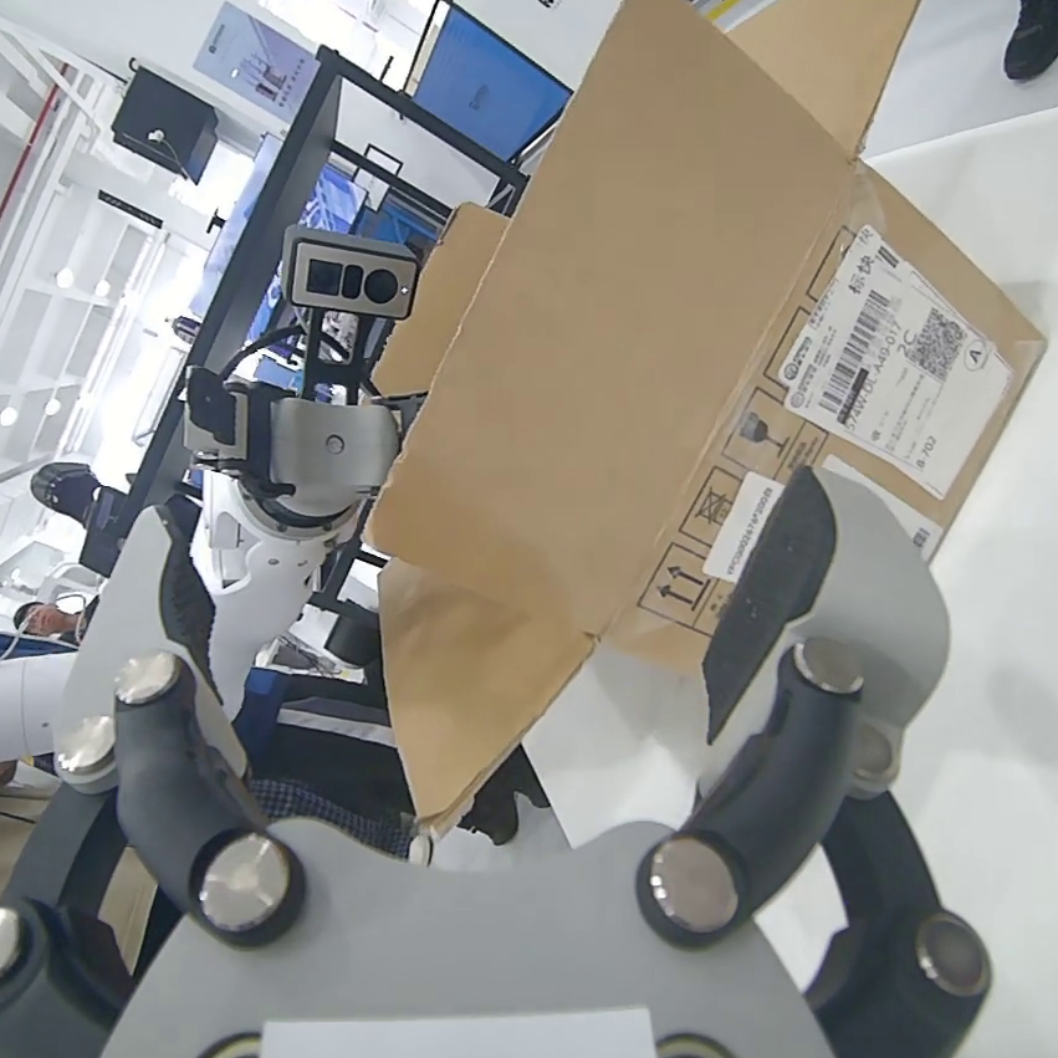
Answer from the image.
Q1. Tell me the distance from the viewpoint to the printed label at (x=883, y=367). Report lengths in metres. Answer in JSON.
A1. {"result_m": 0.269}

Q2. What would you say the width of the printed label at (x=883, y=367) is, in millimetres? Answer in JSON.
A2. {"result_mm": 79}

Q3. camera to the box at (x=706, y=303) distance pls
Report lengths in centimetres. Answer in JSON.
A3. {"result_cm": 24.1}

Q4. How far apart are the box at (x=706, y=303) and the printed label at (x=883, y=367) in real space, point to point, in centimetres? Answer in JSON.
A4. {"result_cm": 9.8}

